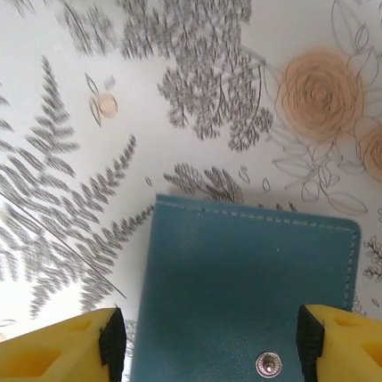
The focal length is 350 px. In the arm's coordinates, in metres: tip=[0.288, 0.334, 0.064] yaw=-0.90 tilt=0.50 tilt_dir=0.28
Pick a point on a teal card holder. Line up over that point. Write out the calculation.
Teal card holder: pixel (246, 288)
Where the gripper would land: (196, 296)
Gap right in the image ≈ 0.016 m
Gap up in the image ≈ 0.003 m
Image right, in the arm's axes = (cos(yaw), sin(yaw)) = (cos(-0.90), sin(-0.90)) = (0.622, -0.783)
Image up, in the arm's axes = (-sin(yaw), cos(yaw)) = (0.783, 0.622)
Move = gap right × image right + gap up × image up = 0.016 × (0.622, -0.783) + 0.003 × (0.783, 0.622) = (0.012, -0.011) m
New position = tip + move = (0.288, 0.334) + (0.012, -0.011) = (0.300, 0.323) m
Distance to move = √(0.012² + (-0.011)²) = 0.016 m
Lined up already (within 0.02 m)? 0.016 < 0.02, so yes
